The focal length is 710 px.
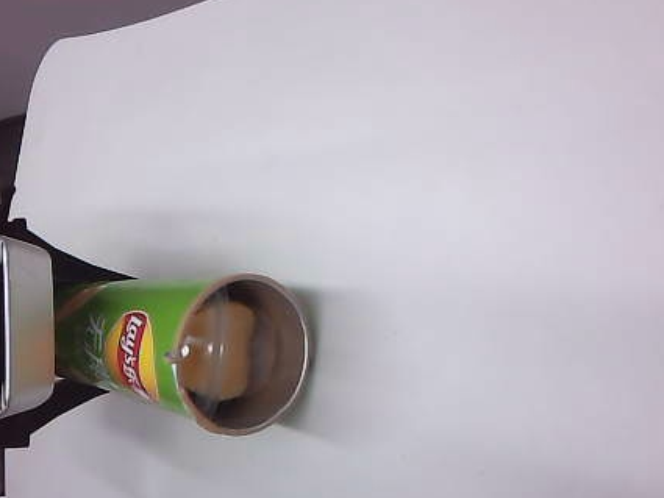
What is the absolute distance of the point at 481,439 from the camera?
26.2 centimetres

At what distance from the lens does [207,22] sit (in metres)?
0.454

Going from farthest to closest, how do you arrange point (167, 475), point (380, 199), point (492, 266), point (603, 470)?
point (167, 475)
point (380, 199)
point (492, 266)
point (603, 470)

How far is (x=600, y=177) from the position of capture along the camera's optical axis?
252mm

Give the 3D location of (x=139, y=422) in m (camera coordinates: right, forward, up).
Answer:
(-0.118, 0.424, -0.106)

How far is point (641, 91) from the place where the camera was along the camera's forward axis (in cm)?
24.9

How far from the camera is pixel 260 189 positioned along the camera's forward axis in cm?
38.4

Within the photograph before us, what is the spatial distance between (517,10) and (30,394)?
254mm

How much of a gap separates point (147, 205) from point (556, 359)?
0.993ft

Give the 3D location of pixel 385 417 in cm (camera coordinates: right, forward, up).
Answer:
(2.2, 29.4, -7.0)

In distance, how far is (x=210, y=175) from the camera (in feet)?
1.382

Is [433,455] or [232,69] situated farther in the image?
[232,69]

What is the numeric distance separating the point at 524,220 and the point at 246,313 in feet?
0.404

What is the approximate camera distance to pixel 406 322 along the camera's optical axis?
11.67 inches

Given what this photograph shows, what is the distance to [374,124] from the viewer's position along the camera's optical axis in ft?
1.093

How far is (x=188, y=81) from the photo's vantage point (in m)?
0.459

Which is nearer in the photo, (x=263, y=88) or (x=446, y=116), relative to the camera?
(x=446, y=116)

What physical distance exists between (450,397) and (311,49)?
0.648 feet

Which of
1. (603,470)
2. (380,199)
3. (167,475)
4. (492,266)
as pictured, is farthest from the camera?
(167,475)

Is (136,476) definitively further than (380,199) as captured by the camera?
Yes

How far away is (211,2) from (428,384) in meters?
0.296

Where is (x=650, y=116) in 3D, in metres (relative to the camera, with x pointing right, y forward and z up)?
(0.104, 0.245, 0.043)

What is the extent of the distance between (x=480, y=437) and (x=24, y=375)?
187 mm
